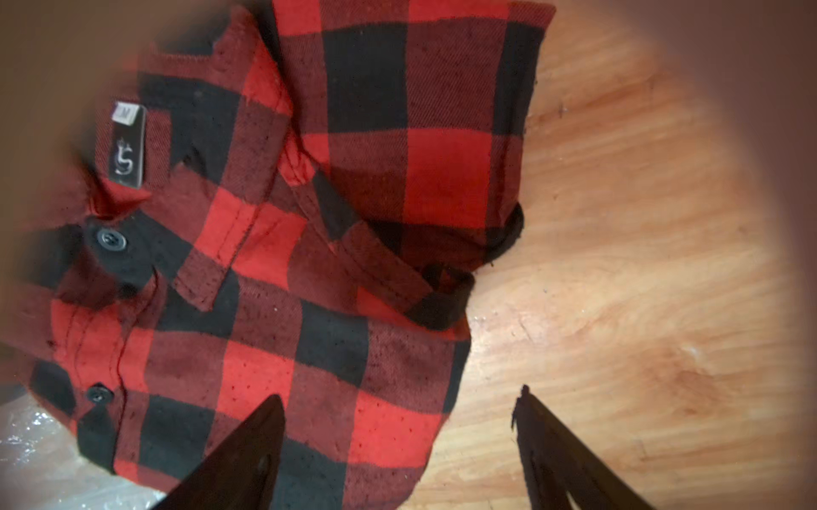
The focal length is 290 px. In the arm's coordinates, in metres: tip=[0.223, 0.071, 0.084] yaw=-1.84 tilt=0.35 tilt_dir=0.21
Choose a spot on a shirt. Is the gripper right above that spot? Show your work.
Shirt: pixel (287, 256)
Going straight down, the gripper lands at: (416, 360)
Offset right in the picture ~ -0.065 m
Offset up in the picture ~ 0.040 m
Picture right, in the arm's axes = (cos(yaw), sin(yaw)) = (cos(-1.84), sin(-1.84)) = (-0.266, -0.964)
Picture up, in the arm's axes = (-sin(yaw), cos(yaw)) = (0.964, -0.266)
Move = offset right * picture right + offset up * picture up = -0.065 * (-0.266, -0.964) + 0.040 * (0.964, -0.266) = (0.056, 0.052) m
Goal = tip + move = (0.223, 0.071) + (0.056, 0.052) = (0.279, 0.123) m
Length of the move = sqrt(0.056**2 + 0.052**2) = 0.076 m
Lined up (within 0.02 m)? 0.076 >= 0.02, so no
